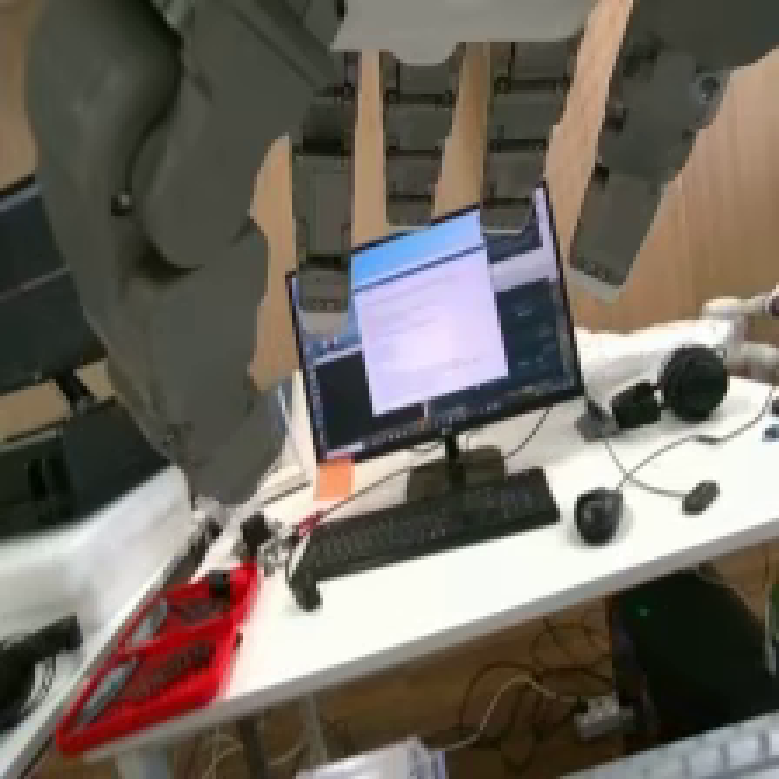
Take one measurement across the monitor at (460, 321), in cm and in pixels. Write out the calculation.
Real size ≈ 52.9 cm
Edges: (305, 370), (564, 289)
Size in the image = sqrt((564 - 305)^2 + (370 - 289)^2) = 271 px
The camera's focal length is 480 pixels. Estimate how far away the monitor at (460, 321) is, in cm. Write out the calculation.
Depth = focal length * real size / size in the image = 480 * 52.9 / 271 = 93.7 cm
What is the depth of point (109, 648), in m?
0.816
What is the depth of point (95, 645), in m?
0.817
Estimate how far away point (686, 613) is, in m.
0.880
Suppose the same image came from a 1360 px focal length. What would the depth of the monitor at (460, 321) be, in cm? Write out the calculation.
Depth = focal length * real size / size in the image = 1360 * 52.9 / 271 = 265.5 cm
